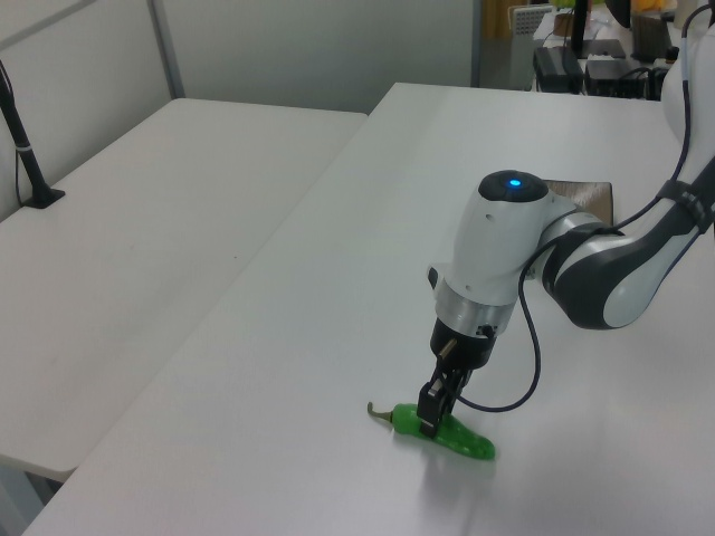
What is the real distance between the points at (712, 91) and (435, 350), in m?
0.404
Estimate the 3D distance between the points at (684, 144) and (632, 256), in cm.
13.5
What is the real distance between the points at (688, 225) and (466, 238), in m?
0.221
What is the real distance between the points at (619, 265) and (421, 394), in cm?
26.9
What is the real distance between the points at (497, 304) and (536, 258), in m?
0.067
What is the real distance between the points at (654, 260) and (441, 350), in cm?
25.3
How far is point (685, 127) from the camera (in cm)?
70.5
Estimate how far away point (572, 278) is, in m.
0.699
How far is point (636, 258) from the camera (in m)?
0.677
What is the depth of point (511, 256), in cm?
71.0
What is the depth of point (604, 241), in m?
0.702
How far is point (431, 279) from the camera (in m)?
0.838
